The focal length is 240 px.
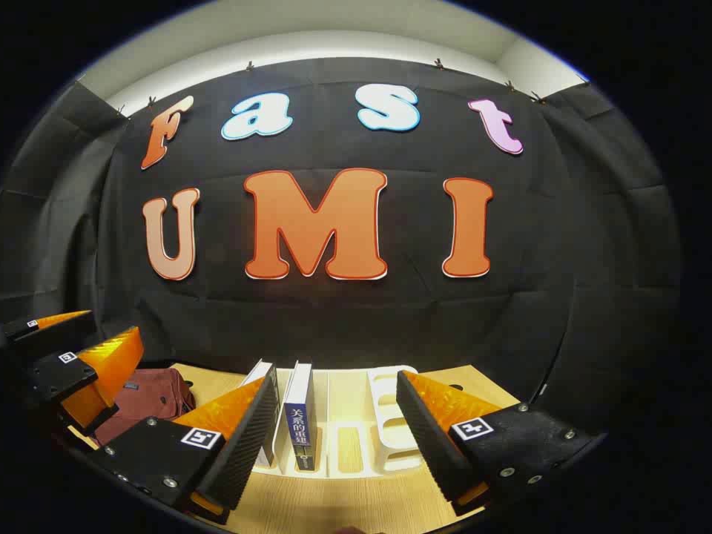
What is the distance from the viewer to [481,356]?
0.654m

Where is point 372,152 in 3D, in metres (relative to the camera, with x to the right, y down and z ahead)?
(0.051, -0.329, 0.544)

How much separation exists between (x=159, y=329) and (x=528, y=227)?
1277 millimetres

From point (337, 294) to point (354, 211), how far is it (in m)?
0.228

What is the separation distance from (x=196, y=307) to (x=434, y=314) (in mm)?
688

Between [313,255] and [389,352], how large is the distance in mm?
369

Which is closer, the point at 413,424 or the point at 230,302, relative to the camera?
the point at 413,424

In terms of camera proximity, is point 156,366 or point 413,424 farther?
point 156,366

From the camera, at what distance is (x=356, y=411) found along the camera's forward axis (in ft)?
1.439

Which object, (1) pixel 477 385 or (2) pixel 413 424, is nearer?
(2) pixel 413 424

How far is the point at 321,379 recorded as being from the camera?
43.2 centimetres

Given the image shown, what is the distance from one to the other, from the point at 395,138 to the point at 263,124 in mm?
373

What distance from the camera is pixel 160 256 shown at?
0.565 metres

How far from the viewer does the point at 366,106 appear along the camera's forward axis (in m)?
0.546

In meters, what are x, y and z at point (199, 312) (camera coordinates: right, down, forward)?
(-0.463, 0.155, 0.594)

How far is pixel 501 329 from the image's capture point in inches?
24.76

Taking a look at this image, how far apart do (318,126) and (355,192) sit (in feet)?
0.825

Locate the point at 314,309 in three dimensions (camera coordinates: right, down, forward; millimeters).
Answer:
(-103, 123, 591)

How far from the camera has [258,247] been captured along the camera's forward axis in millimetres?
553

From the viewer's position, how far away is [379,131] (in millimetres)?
546

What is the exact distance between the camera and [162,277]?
582mm
